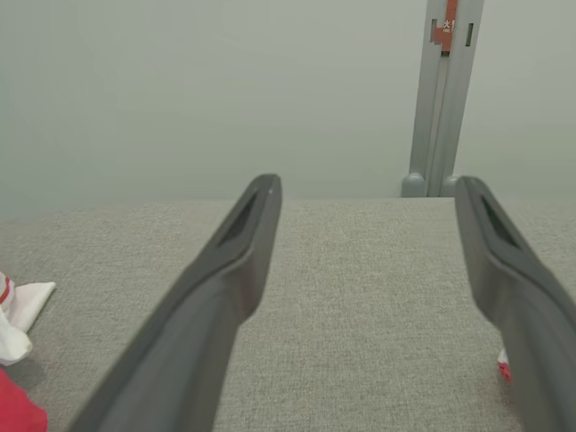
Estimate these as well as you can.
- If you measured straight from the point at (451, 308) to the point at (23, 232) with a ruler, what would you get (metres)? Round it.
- Around 0.37 m.
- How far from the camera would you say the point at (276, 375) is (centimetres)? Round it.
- Around 26 cm.
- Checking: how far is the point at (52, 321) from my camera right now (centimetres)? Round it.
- Around 31 cm.
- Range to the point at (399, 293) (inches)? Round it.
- Around 12 in.
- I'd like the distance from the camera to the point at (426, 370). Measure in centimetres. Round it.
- Around 25 cm.
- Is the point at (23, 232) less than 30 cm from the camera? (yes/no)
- No.
